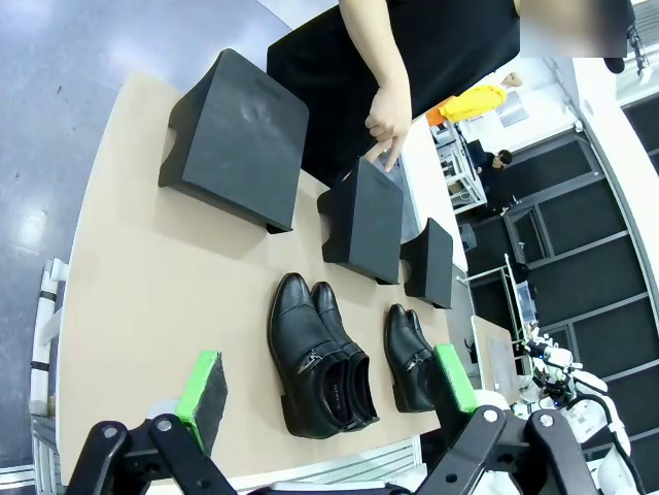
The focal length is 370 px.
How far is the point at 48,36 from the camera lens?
1065mm

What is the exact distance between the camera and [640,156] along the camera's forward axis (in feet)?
11.150

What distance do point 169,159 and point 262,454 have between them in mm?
447

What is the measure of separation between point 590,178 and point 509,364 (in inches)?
128.09

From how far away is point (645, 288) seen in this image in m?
3.357

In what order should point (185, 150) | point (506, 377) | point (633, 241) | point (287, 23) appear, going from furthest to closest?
point (633, 241)
point (287, 23)
point (506, 377)
point (185, 150)

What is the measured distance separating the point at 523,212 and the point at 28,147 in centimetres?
545.1

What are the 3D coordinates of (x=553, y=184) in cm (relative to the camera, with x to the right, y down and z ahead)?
(315.9, -97.2, 453.5)

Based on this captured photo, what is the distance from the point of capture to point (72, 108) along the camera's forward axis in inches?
45.38

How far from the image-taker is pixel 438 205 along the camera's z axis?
1727 mm

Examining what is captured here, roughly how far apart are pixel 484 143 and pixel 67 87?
5.365 m

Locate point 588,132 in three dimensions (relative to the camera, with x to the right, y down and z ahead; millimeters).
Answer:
(3577, -1661, 4075)

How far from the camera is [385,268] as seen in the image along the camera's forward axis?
853mm

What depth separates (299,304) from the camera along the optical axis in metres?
0.596

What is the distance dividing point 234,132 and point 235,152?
1.24 inches

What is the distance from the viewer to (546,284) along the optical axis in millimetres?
4375

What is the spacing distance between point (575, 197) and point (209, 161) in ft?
17.056

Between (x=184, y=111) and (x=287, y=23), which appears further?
(x=287, y=23)

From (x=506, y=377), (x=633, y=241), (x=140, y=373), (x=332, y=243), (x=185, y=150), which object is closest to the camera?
(x=140, y=373)

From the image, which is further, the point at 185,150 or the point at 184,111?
the point at 184,111

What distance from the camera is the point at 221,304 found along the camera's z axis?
0.522 meters

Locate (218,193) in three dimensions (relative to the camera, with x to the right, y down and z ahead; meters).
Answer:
(-0.152, -0.083, 0.496)

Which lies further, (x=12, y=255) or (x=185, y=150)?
(x=12, y=255)
